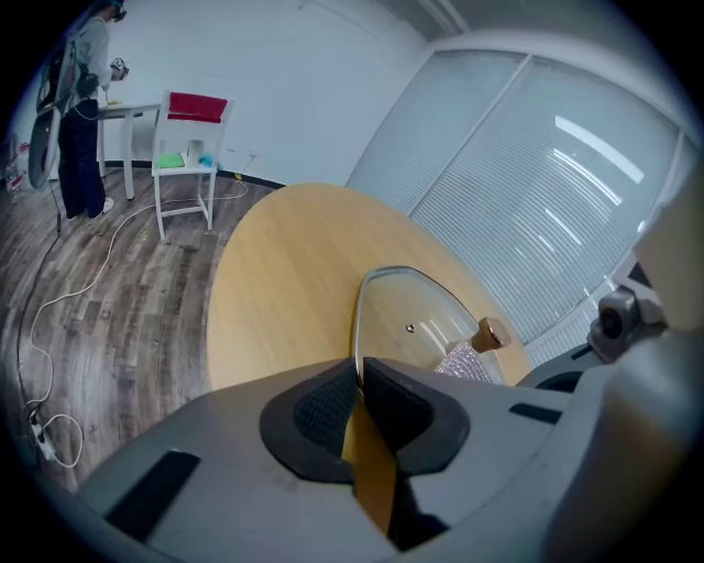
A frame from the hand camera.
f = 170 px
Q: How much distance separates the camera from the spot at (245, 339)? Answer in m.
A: approximately 0.092 m
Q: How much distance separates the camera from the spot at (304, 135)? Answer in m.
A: approximately 1.395 m
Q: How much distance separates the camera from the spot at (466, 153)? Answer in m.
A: approximately 0.773 m
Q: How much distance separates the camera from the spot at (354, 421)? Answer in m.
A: approximately 0.095 m
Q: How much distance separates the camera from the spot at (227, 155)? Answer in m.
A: approximately 1.287 m
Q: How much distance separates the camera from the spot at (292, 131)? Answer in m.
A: approximately 1.328 m
